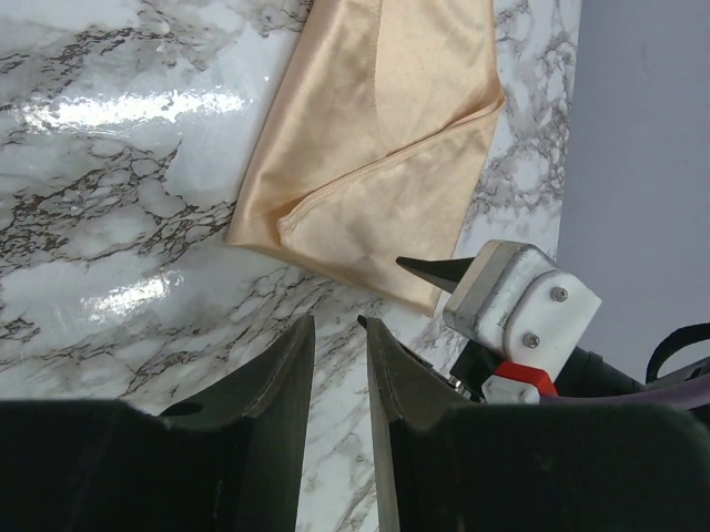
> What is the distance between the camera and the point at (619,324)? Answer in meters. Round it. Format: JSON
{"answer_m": 0.70}
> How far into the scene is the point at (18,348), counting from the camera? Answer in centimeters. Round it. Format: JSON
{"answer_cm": 19}
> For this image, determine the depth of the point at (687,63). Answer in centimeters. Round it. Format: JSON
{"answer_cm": 54}
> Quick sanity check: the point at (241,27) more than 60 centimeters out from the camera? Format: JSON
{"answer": false}
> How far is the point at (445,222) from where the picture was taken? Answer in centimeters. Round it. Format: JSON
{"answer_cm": 41}
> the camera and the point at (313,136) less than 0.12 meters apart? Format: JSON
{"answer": false}
